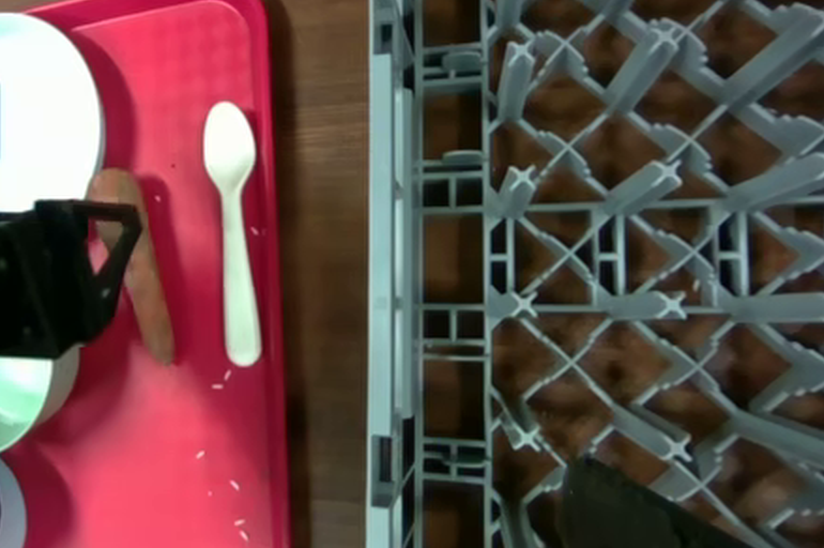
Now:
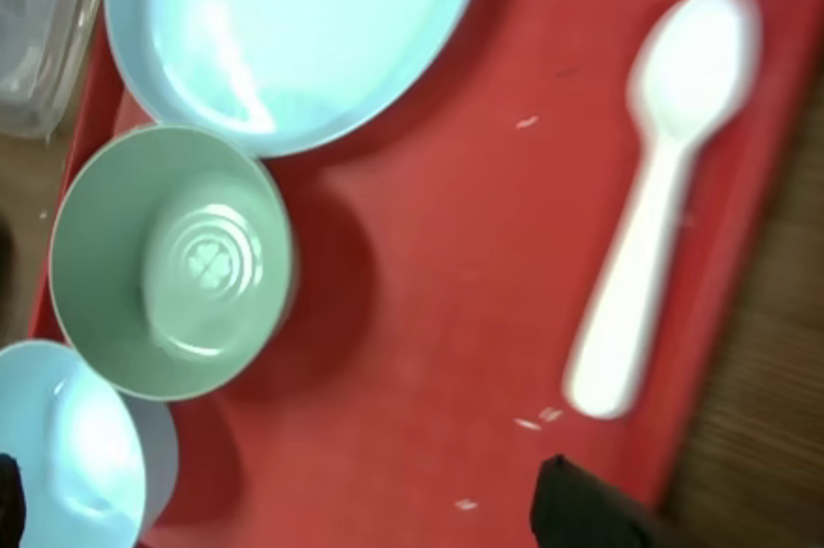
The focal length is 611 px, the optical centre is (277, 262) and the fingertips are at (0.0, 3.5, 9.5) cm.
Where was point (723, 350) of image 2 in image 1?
[295, 300]
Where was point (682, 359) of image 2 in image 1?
[270, 312]
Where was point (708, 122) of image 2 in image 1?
[245, 176]
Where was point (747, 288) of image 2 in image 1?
[297, 260]
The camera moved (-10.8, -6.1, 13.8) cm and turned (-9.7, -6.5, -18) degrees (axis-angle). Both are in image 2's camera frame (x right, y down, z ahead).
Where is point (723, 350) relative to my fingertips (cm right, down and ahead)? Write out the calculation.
Match in image 1: (295, 300)
Lens distortion: small
Corrected for the turn = (295, 300) rotated by (9.7, 6.5, 18) degrees = (368, 212)
Parallax in x = 368 - 723 = -355 px
Pixels from centre = 368 - 277 = 91 px
Depth = (focal length × move right - pixels from centre × move ahead) / parallax = (611 × (-10.8) - 91 × 13.8) / (-355) = (-6598.8 - 1255.8) / (-355) = -7854.6 / (-355) = 22.1 cm
Right of the camera ≈ 16.3 cm
Down from the camera ≈ 3.2 cm
Offset = (right, down, depth) - fingertips = (16.3, 3.2, 22.1) - (0.0, 3.5, 9.5) = (16.3, -0.3, 12.6) cm
Would the fingertips close on that exact spot? no
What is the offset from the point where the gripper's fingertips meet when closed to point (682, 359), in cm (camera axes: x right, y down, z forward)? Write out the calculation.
Match in image 1: (270, 312)
Lens distortion: small
Corrected for the turn = (270, 312) rotated by (9.7, 6.5, 18) degrees = (340, 216)
Parallax in x = 340 - 682 = -342 px
Pixels from centre = 340 - 277 = 63 px
Depth = (focal length × move right - pixels from centre × move ahead) / parallax = (611 × (-10.8) - 63 × 13.8) / (-342) = (-6598.8 - 869.4) / (-342) = -7468.2 / (-342) = 21.8 cm
Right of the camera ≈ 14.6 cm
Down from the camera ≈ 3.5 cm
Offset = (right, down, depth) - fingertips = (14.6, 3.5, 21.8) - (0.0, 3.5, 9.5) = (14.6, 0.0, 12.3) cm
Would the fingertips close on that exact spot? no
